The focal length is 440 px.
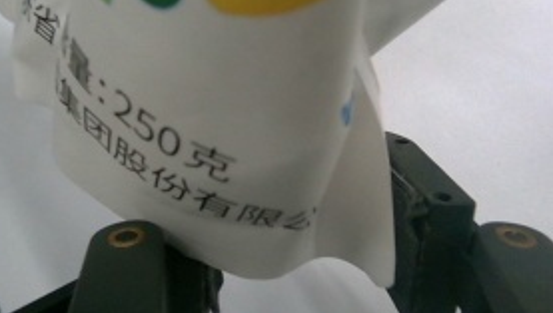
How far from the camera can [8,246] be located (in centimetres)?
14.4

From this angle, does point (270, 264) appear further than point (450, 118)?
No

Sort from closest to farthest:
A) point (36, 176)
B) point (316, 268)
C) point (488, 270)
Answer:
point (488, 270), point (316, 268), point (36, 176)

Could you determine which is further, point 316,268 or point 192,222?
point 316,268

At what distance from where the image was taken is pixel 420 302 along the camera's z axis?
0.077 meters

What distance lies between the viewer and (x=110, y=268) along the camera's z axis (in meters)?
0.063

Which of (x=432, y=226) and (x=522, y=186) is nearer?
(x=432, y=226)

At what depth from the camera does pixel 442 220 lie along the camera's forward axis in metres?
0.072

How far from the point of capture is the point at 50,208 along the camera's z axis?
0.153 meters

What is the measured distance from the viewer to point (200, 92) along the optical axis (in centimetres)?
5.4

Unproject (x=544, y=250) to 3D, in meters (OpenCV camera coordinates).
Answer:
(0.040, 0.014, 0.068)

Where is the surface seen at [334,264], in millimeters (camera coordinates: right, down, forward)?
(18, 34, 139)

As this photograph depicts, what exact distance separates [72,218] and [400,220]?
118 mm

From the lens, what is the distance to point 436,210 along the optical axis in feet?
0.235

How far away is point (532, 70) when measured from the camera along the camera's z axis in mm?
191

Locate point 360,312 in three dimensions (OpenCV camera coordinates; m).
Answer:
(0.024, 0.045, 0.129)

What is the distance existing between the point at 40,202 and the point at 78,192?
0.014 m

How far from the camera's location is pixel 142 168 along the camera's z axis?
0.217ft

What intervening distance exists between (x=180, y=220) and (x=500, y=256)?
4.9cm

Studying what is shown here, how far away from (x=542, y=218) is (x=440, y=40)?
95 millimetres

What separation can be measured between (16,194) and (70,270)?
0.042 m

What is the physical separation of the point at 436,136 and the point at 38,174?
0.503 ft

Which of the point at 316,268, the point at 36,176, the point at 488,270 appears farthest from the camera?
the point at 36,176
